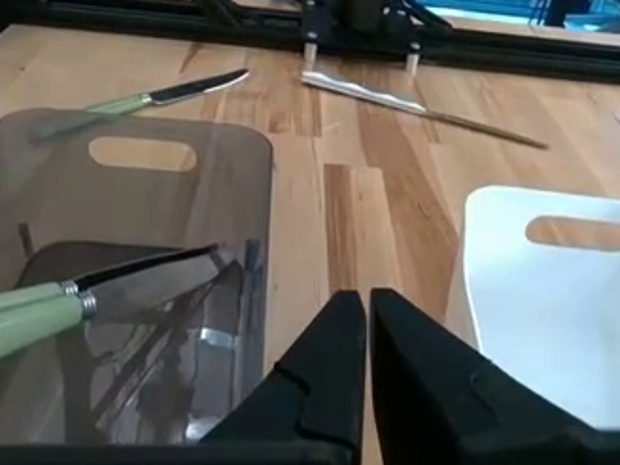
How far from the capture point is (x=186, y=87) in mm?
535

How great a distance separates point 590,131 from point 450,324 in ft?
1.145

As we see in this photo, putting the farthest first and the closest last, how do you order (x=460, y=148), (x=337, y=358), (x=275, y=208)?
(x=460, y=148), (x=275, y=208), (x=337, y=358)

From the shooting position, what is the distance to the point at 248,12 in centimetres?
64.9

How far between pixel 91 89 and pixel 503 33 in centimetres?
46.6

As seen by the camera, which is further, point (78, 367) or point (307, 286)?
point (307, 286)

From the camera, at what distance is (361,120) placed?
1.727ft

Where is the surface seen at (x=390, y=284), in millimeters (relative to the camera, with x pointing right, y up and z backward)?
(47, -30, -362)

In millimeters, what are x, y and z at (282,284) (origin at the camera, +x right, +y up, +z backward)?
(-16, -29, -352)

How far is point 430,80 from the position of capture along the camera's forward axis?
0.616 m

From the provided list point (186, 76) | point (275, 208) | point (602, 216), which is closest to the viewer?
point (602, 216)

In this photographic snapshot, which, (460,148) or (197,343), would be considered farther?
(460,148)

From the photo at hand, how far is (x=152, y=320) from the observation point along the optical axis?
0.318 m

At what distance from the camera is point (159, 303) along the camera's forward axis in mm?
327

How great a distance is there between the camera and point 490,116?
56.1cm

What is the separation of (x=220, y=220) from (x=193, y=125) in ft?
0.189

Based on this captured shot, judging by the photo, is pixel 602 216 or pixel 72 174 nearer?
pixel 602 216

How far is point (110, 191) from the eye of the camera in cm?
34.3

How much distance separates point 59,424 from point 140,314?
0.234 ft

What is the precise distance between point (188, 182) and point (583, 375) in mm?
233

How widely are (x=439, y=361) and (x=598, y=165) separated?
0.494m

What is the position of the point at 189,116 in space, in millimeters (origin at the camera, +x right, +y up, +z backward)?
(-98, 96, -500)

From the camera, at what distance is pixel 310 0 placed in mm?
674
